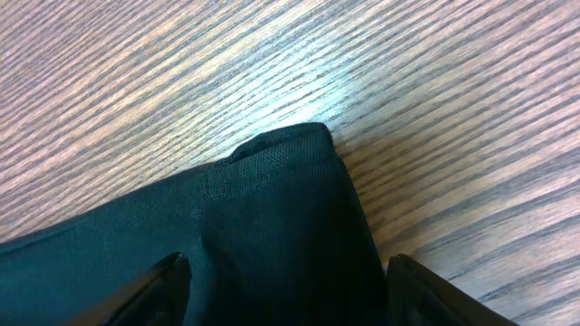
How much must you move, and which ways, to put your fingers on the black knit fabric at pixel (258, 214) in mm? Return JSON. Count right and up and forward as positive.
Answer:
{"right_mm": -11, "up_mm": 7, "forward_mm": 21}
